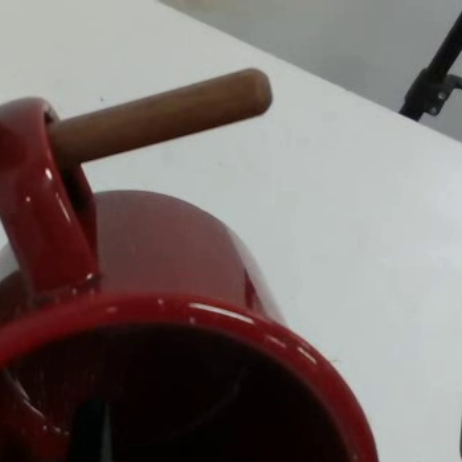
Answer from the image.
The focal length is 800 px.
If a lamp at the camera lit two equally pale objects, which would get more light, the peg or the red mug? the peg
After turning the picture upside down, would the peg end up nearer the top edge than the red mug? no
